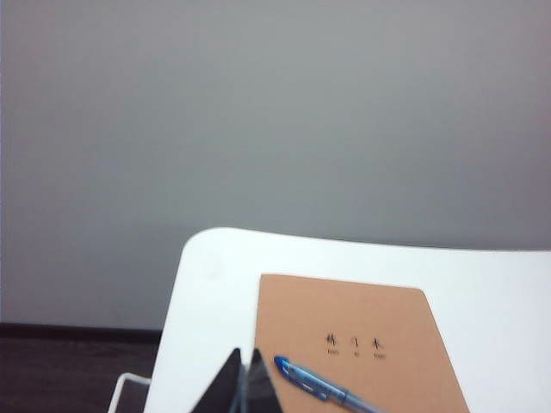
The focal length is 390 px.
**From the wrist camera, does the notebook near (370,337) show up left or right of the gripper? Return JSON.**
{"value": "right"}

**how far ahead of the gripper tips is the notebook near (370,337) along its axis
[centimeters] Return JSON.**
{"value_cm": 20.0}

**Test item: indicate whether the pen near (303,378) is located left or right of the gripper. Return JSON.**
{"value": "right"}

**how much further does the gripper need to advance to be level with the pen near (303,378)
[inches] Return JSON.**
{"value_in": 5.8}

